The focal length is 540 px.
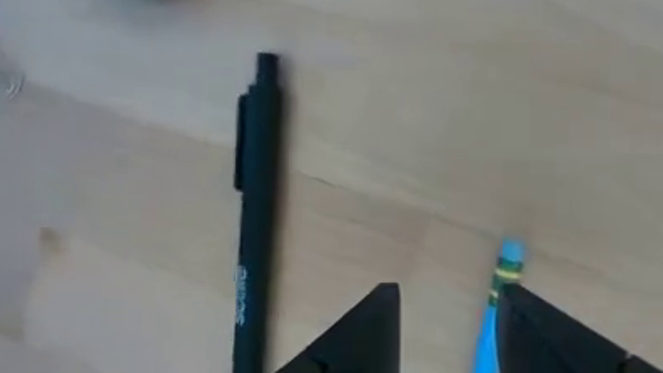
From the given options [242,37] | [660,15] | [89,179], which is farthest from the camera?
[89,179]

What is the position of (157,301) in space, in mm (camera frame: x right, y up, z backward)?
(-59, -40, -194)

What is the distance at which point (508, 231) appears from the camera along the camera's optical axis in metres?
0.15

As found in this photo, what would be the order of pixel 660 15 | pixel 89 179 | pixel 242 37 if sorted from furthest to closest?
pixel 89 179
pixel 242 37
pixel 660 15

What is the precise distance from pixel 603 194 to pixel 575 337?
3.28 inches

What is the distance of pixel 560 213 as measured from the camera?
148mm

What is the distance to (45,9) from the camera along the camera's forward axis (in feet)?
0.63

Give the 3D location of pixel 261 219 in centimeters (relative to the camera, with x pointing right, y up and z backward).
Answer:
(-2.1, -1.0, -17.0)

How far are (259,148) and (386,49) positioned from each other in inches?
1.87

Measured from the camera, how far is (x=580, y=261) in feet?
0.49

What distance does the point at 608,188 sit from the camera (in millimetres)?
143

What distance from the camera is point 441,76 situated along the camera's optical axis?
0.15m

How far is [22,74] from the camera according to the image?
0.20 metres

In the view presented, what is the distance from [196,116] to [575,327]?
0.14 meters

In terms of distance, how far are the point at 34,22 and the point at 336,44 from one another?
10.4 cm

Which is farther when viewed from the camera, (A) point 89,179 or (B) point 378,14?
(A) point 89,179

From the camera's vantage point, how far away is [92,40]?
0.19m

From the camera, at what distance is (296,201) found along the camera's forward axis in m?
0.17

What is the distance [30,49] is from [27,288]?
0.278ft

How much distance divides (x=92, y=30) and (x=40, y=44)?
0.02 m

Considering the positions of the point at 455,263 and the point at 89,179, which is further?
the point at 89,179

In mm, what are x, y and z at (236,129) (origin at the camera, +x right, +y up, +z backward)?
(-29, 18, -176)

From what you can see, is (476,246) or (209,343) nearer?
(476,246)
